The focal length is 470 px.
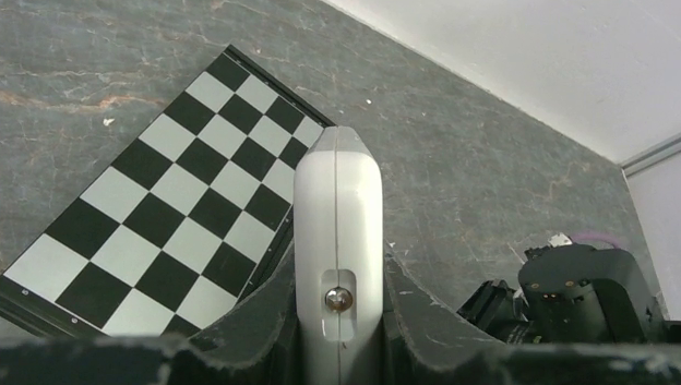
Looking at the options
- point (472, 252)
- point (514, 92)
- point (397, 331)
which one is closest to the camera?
point (397, 331)

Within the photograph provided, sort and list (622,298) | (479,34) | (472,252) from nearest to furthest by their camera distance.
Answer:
(622,298) → (472,252) → (479,34)

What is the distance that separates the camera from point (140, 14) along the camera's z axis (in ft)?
1.63

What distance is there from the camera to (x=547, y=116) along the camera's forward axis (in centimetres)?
87.1

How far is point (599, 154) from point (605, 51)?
250 millimetres

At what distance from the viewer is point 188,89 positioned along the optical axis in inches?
17.37

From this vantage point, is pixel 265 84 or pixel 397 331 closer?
pixel 397 331

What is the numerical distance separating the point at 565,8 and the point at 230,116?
1.788ft

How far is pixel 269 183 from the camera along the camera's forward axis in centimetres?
44.3

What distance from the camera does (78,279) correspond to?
32.6 cm

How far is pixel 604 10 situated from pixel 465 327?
0.78 metres

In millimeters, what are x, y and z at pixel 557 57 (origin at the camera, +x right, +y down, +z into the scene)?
(360, -225, 772)

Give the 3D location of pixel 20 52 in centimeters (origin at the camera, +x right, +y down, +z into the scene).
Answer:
(-28.0, -12.2, 41.3)

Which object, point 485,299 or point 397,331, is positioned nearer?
point 397,331

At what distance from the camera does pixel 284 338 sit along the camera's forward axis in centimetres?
8.5

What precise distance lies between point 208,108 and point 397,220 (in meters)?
0.25

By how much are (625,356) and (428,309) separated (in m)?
0.06

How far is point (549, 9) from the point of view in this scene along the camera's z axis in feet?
2.30

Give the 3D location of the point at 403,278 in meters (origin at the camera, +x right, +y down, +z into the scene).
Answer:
(0.014, 0.020, 0.109)

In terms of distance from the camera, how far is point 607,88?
2.702ft

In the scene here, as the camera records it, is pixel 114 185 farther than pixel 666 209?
No

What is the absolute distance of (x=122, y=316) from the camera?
1.084ft

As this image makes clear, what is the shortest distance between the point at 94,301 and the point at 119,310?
17 mm
